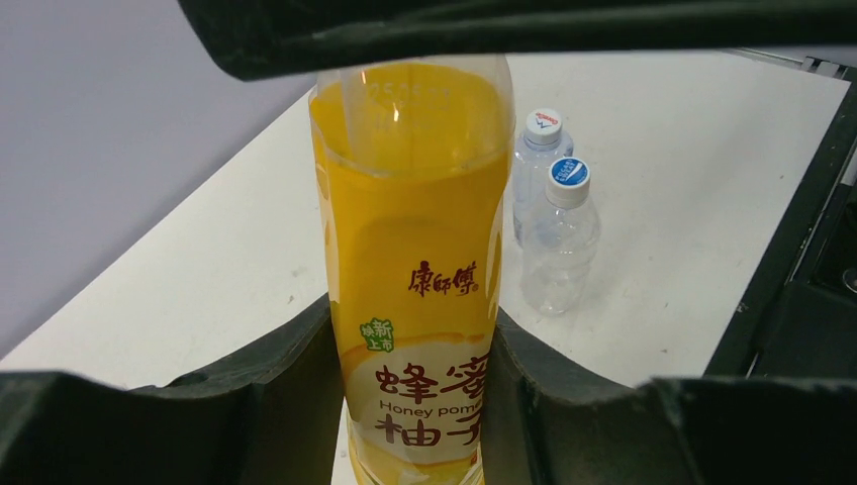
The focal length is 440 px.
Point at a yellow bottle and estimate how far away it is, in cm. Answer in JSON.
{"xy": [411, 116], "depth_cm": 7.9}
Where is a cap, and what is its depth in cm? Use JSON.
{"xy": [566, 189], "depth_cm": 30.7}
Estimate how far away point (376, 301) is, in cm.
9.1
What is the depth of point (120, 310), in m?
0.584
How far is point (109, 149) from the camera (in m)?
0.570
